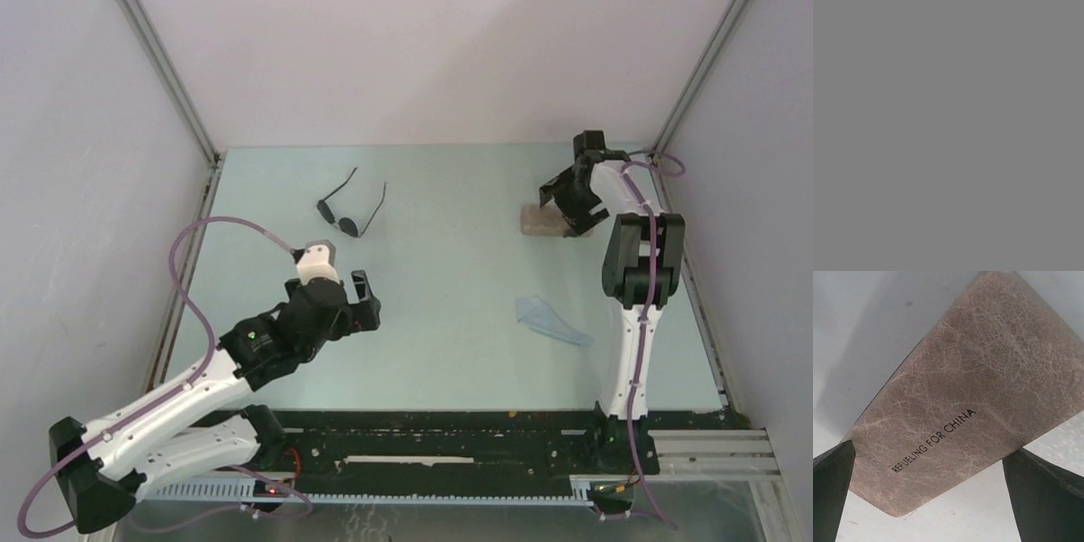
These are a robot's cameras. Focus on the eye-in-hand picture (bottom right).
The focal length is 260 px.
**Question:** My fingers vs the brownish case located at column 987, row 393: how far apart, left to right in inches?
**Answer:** 1.0 inches to the right.

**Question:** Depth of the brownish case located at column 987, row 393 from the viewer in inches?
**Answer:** About 4.3 inches from the camera.

